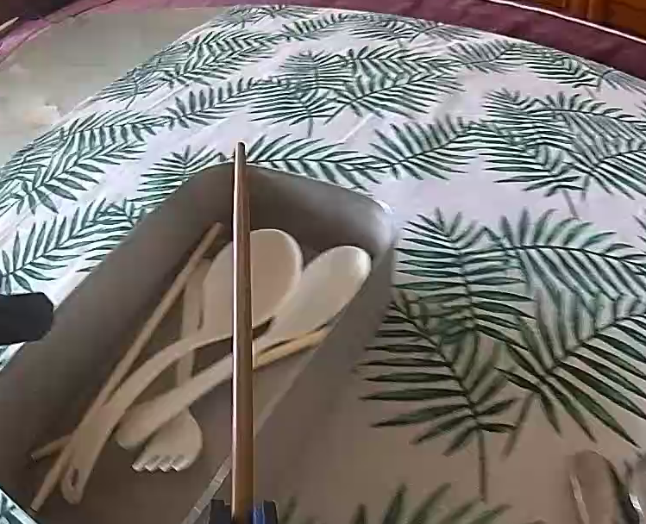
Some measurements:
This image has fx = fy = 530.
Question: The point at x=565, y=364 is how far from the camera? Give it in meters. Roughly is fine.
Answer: approx. 0.25m

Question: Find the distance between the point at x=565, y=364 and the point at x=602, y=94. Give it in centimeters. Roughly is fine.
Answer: approx. 35cm

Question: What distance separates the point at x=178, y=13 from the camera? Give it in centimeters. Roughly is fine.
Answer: approx. 73cm

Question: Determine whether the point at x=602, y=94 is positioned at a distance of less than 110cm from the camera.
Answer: yes

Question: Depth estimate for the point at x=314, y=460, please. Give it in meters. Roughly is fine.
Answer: approx. 0.22m

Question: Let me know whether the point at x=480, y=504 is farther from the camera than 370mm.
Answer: no

